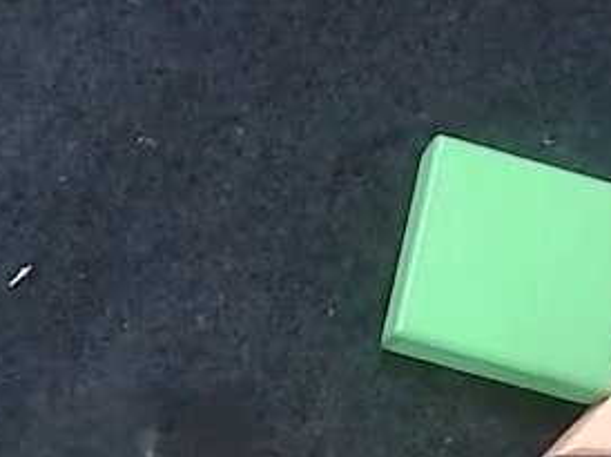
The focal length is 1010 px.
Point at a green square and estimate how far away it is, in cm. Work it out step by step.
Pixel: (520, 248)
Endpoints: (490, 376), (546, 165)
Apparent size = sqrt((546 - 490)^2 + (376 - 165)^2) = 218 px
Real size ≈ 3.5 cm
Distance from the camera = focal length * real size / apparent size = 1010 * 3.5 / 218 = 16.2 cm
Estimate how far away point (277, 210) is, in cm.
16.5
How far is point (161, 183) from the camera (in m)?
0.17
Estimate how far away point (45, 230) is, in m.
0.16
